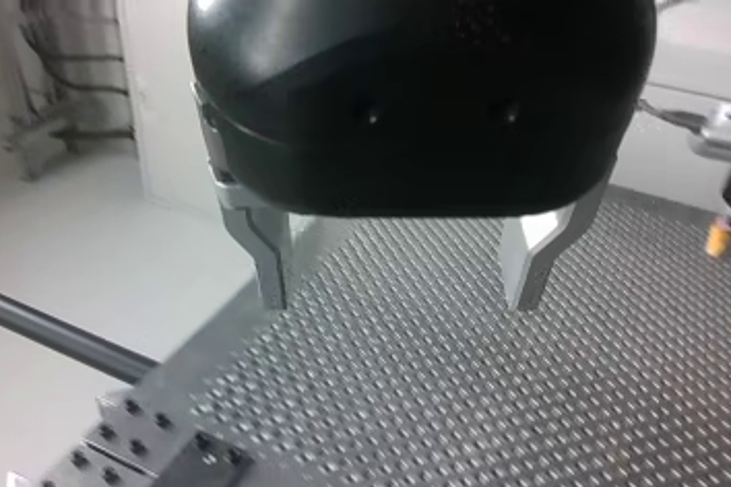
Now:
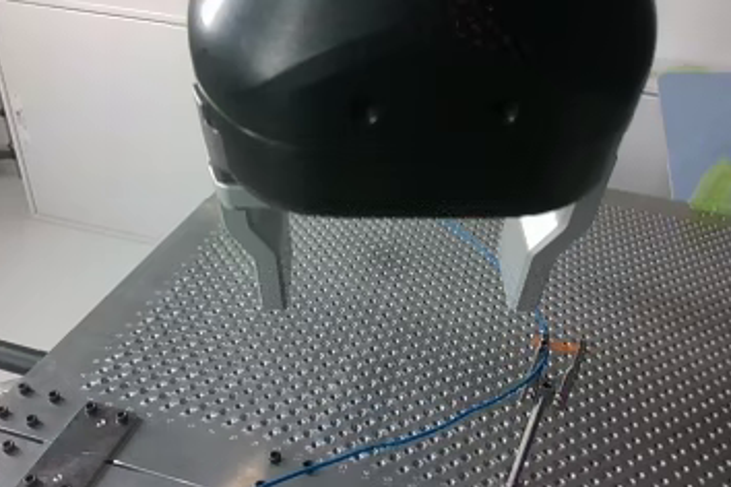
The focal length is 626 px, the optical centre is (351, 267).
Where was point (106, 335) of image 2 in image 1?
[220, 351]
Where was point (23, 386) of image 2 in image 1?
[131, 404]
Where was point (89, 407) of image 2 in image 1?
[199, 439]
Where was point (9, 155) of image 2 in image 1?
[128, 135]
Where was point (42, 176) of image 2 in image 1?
[158, 158]
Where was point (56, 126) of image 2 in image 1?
[177, 111]
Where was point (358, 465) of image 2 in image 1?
out of view
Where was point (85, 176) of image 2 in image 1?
[199, 162]
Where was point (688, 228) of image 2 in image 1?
out of view
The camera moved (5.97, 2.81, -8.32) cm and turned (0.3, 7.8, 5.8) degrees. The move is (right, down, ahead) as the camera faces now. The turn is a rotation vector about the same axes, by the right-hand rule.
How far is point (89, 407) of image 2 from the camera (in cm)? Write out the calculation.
Same point in image 1: (199, 439)
Lens distortion: small
Corrected for the turn = (199, 439) rotated by (-0.3, -7.8, -5.8) degrees = (124, 469)
Disparity in y = 469 - 407 = 62 px
Pixels from centre = 469 - 267 = 202 px
Depth = (focal length * move down - pixels from centre * move ahead) / disparity = (626 * 2.81 - 202 * (-8.32)) / 62 = (1759.06 - (-1680.64)) / 62 = 3439.7 / 62 = 55.5 cm
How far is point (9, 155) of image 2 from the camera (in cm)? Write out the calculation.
Same point in image 1: (128, 135)
Lens distortion: small
Corrected for the turn = (128, 135) rotated by (-0.3, -7.8, -5.8) degrees = (14, 159)
Disparity in x = 14 - 9 = 5 px, too small to triangulate
Depth: about 224.0 cm
